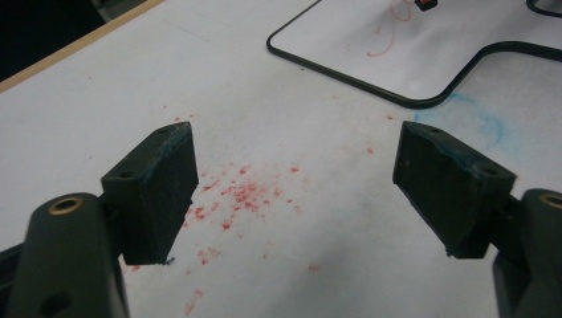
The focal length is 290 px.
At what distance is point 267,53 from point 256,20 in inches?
2.60

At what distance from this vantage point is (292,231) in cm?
14.7

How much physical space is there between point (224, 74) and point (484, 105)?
0.190 metres

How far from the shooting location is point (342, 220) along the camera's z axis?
145 mm

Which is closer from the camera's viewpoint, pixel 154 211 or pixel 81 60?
pixel 154 211

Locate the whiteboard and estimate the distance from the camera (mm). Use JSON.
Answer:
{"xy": [345, 40], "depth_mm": 233}

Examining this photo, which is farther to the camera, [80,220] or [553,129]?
[553,129]

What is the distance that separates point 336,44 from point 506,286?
21.0cm

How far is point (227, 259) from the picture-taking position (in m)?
0.146

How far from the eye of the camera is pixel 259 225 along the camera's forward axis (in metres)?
0.153

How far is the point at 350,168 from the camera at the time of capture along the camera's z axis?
0.162 meters

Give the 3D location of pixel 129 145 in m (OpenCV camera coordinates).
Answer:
(-0.115, -0.010, 0.218)

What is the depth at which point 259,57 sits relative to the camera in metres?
0.251

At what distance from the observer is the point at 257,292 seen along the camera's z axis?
133 millimetres

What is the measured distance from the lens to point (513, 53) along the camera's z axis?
0.614 feet

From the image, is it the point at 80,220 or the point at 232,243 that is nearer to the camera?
the point at 80,220

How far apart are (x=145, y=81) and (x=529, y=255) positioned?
0.959 ft

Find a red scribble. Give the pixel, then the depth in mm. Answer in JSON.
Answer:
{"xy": [389, 47], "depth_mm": 215}

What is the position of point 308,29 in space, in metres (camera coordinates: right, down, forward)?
(0.025, -0.115, 0.256)
